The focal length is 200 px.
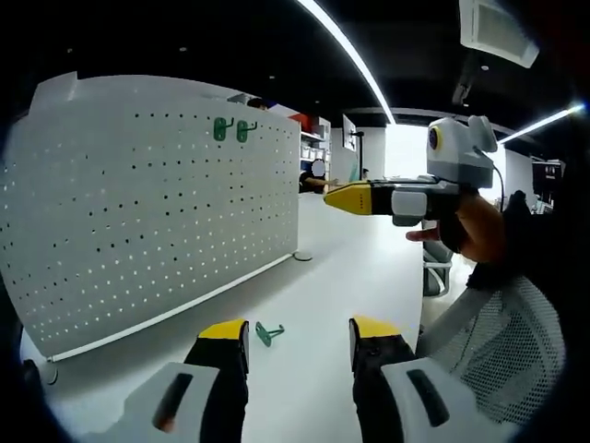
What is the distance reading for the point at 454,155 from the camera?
0.392 feet

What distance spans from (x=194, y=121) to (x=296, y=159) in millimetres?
292

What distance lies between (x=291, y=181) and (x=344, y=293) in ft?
0.99

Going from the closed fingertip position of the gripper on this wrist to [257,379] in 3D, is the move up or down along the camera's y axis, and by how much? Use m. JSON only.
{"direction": "down", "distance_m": 0.136}

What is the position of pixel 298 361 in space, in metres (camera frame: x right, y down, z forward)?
(0.002, 0.178, 0.220)

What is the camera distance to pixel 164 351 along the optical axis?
0.20m

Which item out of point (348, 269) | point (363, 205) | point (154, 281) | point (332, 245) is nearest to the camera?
point (363, 205)

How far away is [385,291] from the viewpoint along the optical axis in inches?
14.83

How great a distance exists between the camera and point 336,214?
109.2 centimetres

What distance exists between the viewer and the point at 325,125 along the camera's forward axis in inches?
181.84

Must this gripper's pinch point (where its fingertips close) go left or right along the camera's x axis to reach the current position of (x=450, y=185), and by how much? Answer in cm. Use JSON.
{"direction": "right", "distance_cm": 13.7}

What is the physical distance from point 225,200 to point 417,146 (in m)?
5.74

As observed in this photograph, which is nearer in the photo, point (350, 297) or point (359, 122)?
point (350, 297)

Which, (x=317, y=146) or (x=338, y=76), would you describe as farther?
(x=317, y=146)

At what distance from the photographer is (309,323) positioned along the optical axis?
11.62 inches

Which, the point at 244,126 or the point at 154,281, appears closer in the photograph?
the point at 154,281

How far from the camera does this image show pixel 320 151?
4.41m

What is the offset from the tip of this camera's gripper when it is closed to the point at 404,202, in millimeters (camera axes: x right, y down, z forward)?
(94, -73, 24)

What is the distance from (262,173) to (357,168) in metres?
1.95

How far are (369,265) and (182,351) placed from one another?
470mm

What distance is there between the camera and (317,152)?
14.210ft

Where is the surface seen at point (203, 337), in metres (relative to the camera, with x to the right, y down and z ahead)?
(-0.047, 0.054, 0.078)

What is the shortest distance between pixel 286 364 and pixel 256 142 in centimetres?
39.7

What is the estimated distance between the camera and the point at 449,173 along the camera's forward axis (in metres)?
0.13

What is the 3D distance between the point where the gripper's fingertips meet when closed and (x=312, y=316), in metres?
0.21

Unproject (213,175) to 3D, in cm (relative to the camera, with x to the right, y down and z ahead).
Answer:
(-14.5, -9.2, 31.0)

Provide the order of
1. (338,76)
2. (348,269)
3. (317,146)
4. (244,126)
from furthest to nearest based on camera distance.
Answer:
1. (317,146)
2. (338,76)
3. (348,269)
4. (244,126)
